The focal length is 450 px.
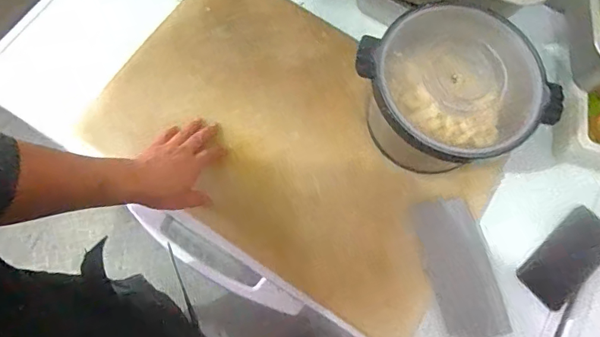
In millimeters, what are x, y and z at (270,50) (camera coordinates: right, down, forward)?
(-50, -196, 733)

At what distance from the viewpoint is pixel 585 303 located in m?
0.659

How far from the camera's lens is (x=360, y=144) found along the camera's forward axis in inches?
27.77

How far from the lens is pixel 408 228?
2.225ft

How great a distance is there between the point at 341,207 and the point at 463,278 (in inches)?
7.99

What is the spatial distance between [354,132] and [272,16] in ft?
0.796

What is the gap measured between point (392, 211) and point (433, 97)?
0.609 ft

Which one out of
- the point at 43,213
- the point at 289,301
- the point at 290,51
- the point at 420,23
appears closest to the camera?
the point at 43,213

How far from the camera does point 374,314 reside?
2.140 feet

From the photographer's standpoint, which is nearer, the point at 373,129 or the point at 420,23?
the point at 420,23

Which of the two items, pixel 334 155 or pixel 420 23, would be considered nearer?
pixel 420 23

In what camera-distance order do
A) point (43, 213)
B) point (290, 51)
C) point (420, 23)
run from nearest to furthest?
point (43, 213)
point (420, 23)
point (290, 51)

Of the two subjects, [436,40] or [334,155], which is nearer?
[436,40]

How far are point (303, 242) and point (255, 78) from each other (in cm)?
27.3

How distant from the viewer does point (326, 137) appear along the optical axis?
0.702m

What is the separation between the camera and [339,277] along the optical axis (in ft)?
2.194

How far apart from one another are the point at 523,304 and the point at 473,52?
371 mm

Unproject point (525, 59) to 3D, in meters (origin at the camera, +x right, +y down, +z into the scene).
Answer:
(0.284, -0.139, 0.562)

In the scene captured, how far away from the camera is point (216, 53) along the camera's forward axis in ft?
2.385

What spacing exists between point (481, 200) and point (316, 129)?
276mm

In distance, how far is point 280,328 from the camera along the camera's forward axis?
132.3 centimetres

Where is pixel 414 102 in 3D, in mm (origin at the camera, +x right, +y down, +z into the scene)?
(158, -91, 612)

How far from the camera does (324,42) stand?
2.455 ft
